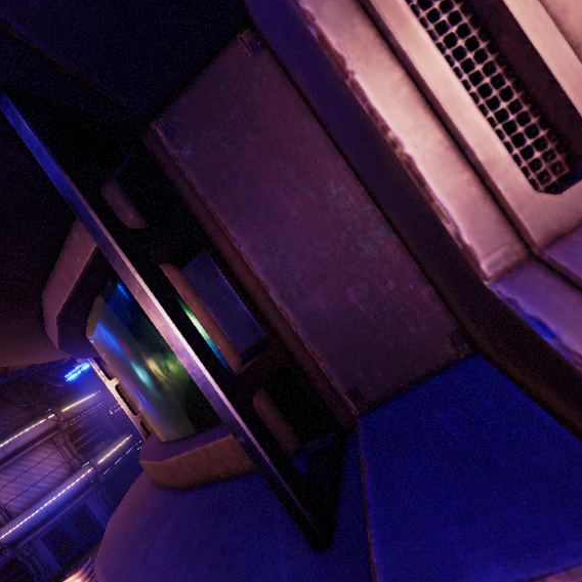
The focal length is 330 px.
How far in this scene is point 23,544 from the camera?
1993cm

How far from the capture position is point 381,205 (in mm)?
951

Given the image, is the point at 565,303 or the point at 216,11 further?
the point at 216,11

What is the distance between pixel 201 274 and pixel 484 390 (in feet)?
3.26

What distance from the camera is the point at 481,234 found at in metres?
0.59

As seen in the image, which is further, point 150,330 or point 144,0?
point 150,330

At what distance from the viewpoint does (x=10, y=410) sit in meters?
22.3

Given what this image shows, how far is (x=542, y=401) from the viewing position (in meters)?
0.72

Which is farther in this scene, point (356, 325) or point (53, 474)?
point (53, 474)

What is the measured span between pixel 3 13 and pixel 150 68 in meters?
0.33

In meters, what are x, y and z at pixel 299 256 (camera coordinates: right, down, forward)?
(0.03, -0.11, 1.07)

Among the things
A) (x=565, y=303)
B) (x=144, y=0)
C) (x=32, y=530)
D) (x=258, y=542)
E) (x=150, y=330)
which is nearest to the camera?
(x=565, y=303)

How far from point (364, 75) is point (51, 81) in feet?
3.11

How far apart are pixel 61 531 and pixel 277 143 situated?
100ft

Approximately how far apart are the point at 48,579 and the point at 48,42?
3080cm

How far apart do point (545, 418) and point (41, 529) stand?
29.4 m

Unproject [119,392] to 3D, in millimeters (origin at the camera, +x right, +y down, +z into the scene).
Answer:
(-2199, 1318, 4184)

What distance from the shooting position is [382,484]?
827 mm

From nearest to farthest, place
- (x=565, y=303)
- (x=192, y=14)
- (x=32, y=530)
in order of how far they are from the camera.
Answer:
(x=565, y=303) < (x=192, y=14) < (x=32, y=530)

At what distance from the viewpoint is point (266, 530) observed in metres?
1.13

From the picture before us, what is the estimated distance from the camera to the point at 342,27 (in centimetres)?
59

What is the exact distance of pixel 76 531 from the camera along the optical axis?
21.9 meters

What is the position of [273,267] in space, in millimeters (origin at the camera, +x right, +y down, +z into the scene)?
(-59, -74, 1093)
